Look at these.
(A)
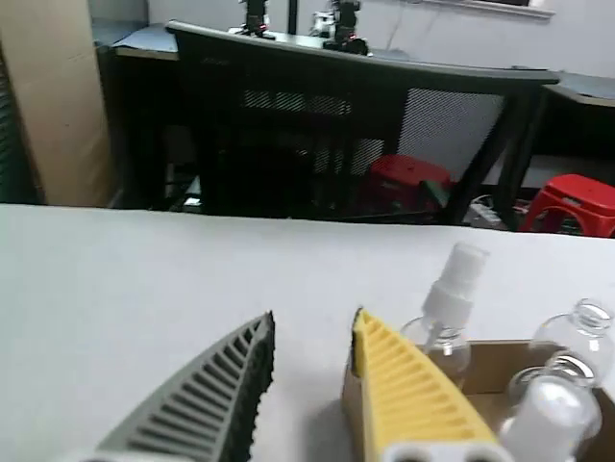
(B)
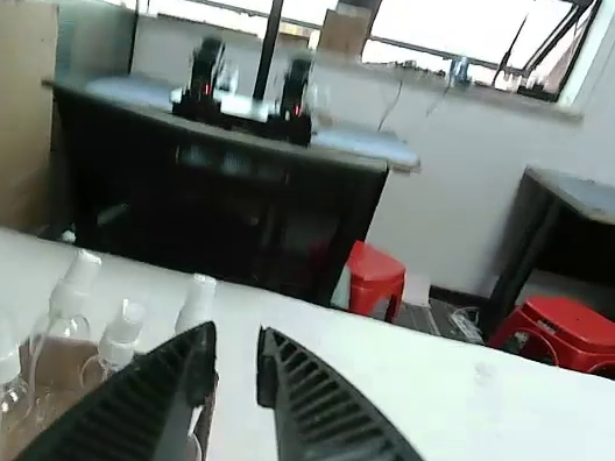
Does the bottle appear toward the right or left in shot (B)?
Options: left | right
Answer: left
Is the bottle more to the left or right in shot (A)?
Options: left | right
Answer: right
